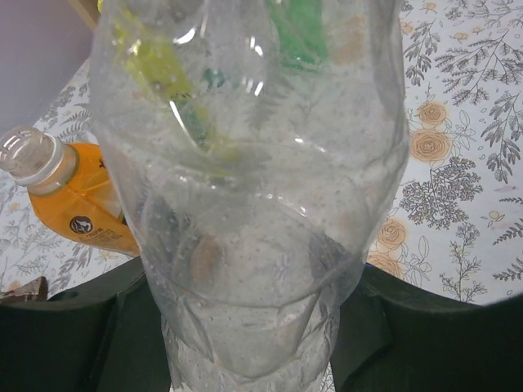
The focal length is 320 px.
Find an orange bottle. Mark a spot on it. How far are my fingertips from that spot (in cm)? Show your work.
Where the fingertips would meet: pixel (252, 237), depth ≈ 14.9 cm
Orange bottle: pixel (73, 196), depth ≈ 18.2 cm
Forward = object depth - fingertip depth = 18.2 - 14.9 = 3.3 cm
Right of the fingertips ≈ -10.2 cm
Down from the fingertips ≈ -1.9 cm
Total distance = √(forward² + right² + down²) = √(3.3² + (-10.2)² + (-1.9)²) = 10.9 cm
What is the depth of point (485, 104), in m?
0.333
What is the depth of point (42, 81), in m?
0.561
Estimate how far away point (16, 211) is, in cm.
46.3
